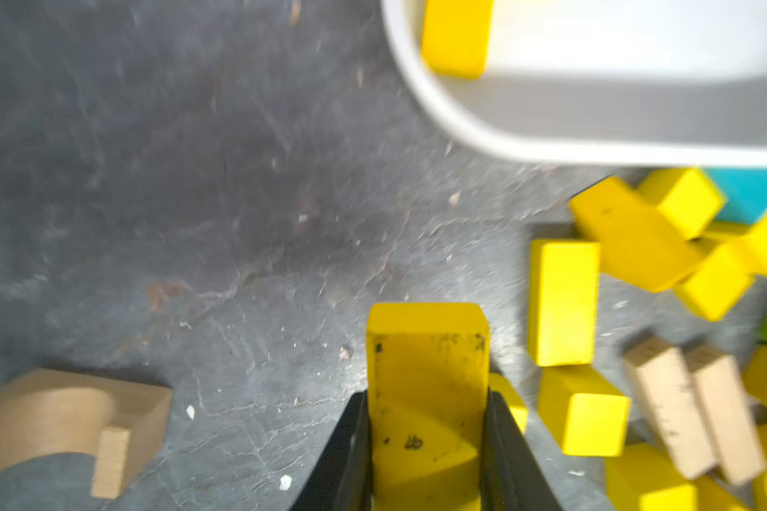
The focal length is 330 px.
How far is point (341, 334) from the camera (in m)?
0.169
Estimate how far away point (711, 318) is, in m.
0.179
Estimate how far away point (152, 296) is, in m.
0.156
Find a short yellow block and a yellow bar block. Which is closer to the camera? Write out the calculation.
Short yellow block: pixel (679, 192), depth ≈ 15.7 cm
Yellow bar block: pixel (427, 341), depth ≈ 8.0 cm
Depths: 8.0 < 15.7
Closer to the camera: yellow bar block
